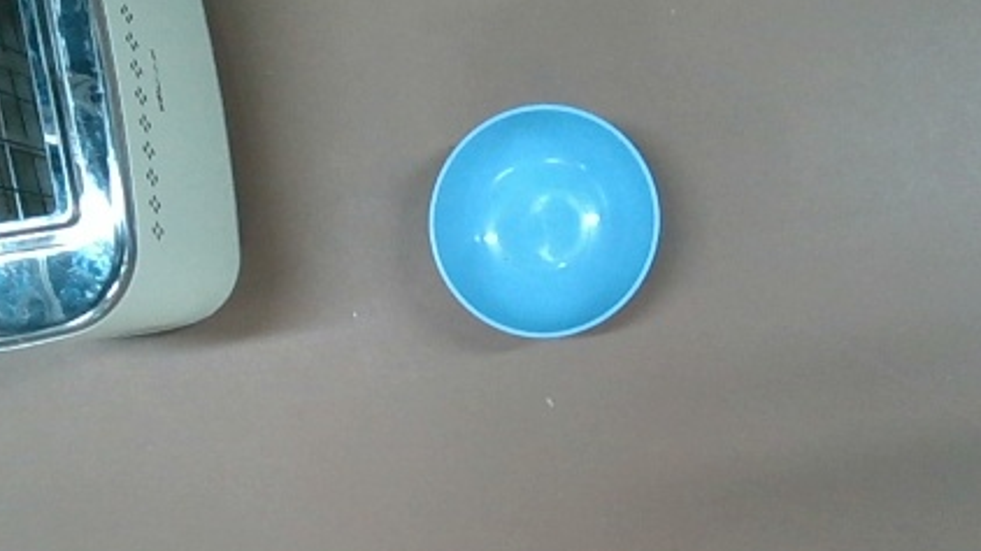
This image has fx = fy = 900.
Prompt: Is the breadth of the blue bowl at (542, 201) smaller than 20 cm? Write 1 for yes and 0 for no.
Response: 1

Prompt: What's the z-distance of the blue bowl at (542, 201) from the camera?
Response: Roughly 56.2 cm.

